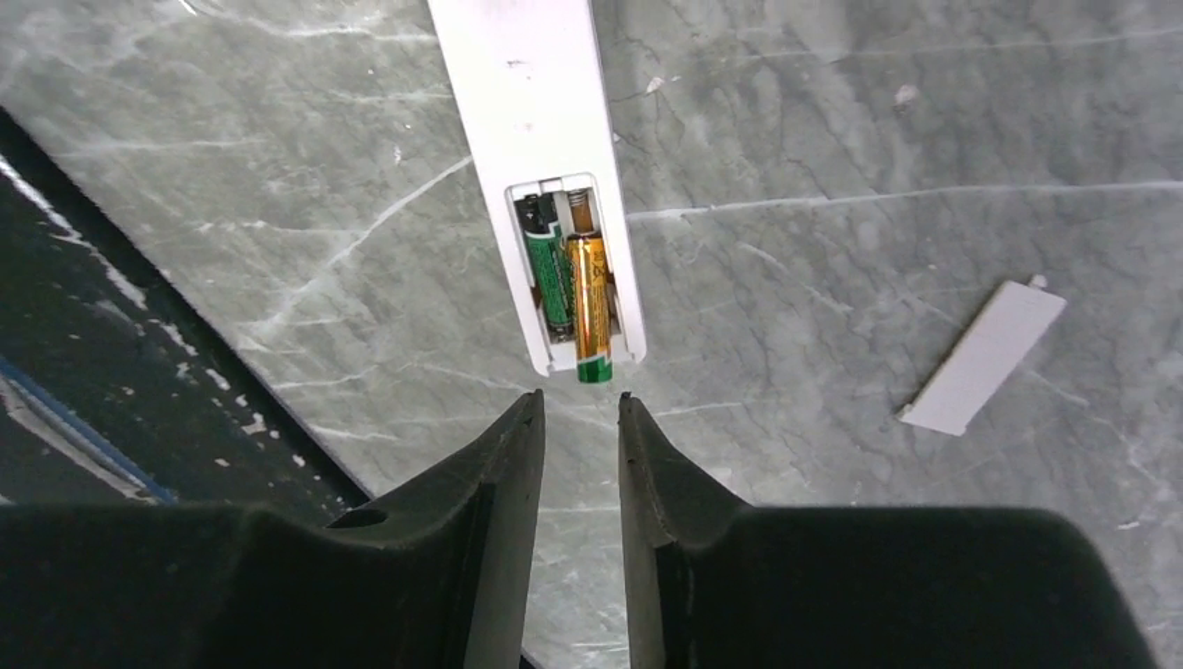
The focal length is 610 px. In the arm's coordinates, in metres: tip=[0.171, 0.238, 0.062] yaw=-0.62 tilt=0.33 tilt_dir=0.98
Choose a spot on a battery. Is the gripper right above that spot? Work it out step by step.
Battery: pixel (585, 244)
Going straight down, the gripper lands at: (583, 349)
Gap right in the picture ~ 0.000 m
Gap up in the picture ~ 0.029 m
Picture right, in the arm's axes = (cos(yaw), sin(yaw)) = (cos(-0.62), sin(-0.62)) = (0.814, -0.581)
Picture up, in the arm's axes = (-sin(yaw), cos(yaw)) = (0.581, 0.814)
Move = gap right * picture right + gap up * picture up = 0.000 * (0.814, -0.581) + 0.029 * (0.581, 0.814) = (0.017, 0.024) m
New position = tip + move = (0.171, 0.238) + (0.017, 0.024) = (0.188, 0.262) m
Distance to move = sqrt(0.017**2 + 0.024**2) = 0.029 m
Lined up (within 0.02 m)? 0.029 >= 0.02, so no
